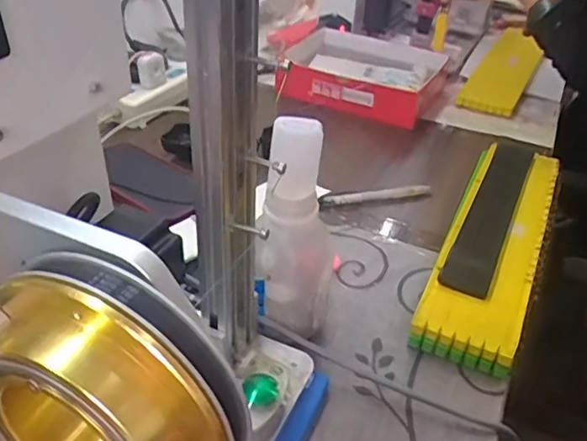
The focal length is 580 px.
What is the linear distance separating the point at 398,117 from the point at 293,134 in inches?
15.59

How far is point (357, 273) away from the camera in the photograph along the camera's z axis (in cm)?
53.3

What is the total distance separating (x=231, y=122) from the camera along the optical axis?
308mm

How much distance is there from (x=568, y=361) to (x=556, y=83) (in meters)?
0.378

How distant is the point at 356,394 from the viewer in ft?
1.395

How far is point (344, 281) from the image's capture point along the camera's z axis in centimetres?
52.4

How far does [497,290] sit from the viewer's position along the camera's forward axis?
484 mm

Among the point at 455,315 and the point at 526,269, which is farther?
the point at 526,269

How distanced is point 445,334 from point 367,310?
0.238ft

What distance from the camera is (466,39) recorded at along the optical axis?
87.6cm

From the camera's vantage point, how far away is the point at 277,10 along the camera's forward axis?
1.062 meters

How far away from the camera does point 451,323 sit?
0.448 meters

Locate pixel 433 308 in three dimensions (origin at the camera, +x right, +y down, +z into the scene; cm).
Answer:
(11.1, 7.0, 45.9)

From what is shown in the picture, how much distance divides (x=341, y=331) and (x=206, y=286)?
0.467 feet

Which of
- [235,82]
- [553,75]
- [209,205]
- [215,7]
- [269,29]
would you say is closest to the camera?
[215,7]

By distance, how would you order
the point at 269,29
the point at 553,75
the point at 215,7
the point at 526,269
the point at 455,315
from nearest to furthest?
the point at 215,7
the point at 455,315
the point at 526,269
the point at 553,75
the point at 269,29

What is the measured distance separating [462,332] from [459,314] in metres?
0.016

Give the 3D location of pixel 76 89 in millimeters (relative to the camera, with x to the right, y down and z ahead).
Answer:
(-124, -75, 332)

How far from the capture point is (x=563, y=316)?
0.776 metres

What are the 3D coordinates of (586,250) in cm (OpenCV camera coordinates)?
(40.9, 4.2, 80.9)

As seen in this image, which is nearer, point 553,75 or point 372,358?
point 372,358

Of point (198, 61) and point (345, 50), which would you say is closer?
point (198, 61)

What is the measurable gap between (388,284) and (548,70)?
361 millimetres
